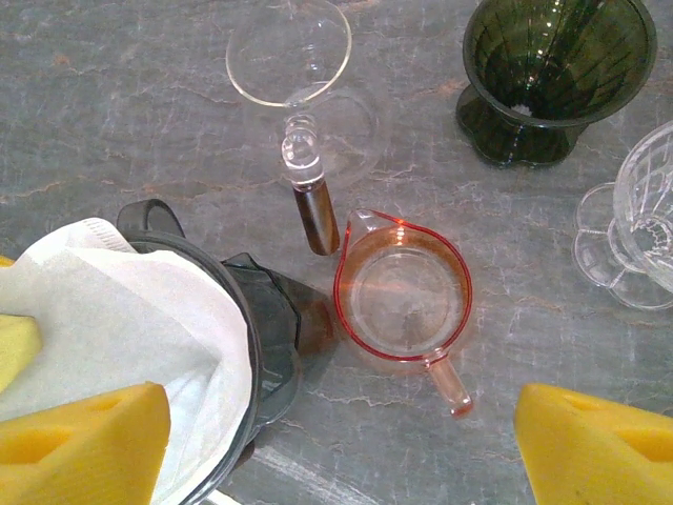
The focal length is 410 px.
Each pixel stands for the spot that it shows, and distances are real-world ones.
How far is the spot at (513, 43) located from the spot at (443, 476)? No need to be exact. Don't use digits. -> thirty centimetres
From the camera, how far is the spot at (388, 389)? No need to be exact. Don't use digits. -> thirty centimetres
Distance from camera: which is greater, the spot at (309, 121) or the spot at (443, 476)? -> the spot at (443, 476)
